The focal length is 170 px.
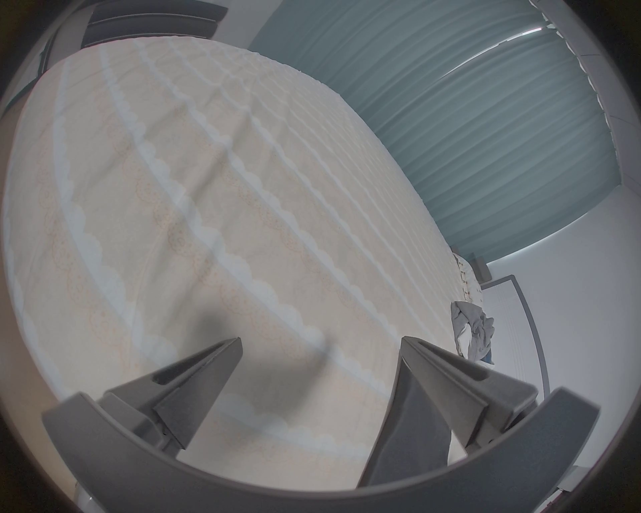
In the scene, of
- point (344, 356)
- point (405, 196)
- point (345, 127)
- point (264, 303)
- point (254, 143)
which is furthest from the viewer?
point (405, 196)

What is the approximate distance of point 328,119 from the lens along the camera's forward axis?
16.65 inches

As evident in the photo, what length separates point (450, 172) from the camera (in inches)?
44.11

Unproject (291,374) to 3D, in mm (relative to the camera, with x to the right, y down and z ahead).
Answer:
(-21, 90, 116)

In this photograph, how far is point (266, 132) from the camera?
208mm

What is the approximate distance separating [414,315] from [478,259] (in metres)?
1.796

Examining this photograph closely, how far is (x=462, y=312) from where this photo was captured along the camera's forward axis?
500 millimetres

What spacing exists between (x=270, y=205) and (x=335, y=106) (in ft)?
2.487

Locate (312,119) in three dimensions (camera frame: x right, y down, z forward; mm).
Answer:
(-16, -323, 344)

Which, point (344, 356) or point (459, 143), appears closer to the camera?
point (344, 356)

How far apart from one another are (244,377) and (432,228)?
3.525ft

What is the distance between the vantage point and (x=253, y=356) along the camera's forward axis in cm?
10.5

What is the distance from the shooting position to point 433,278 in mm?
480

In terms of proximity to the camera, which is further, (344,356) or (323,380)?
(344,356)

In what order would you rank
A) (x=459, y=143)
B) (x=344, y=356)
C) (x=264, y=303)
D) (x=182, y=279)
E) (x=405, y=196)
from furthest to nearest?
(x=459, y=143)
(x=405, y=196)
(x=344, y=356)
(x=264, y=303)
(x=182, y=279)

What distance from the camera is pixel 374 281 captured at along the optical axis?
23.7cm

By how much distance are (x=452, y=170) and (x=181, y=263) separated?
1703 mm

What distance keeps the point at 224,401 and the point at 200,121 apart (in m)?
0.262

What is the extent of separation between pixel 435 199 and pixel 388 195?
3.996 feet

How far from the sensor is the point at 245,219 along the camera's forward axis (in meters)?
0.144

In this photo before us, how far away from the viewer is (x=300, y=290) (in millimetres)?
154

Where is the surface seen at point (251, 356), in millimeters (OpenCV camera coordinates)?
(-47, 69, 105)

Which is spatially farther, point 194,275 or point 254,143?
point 254,143
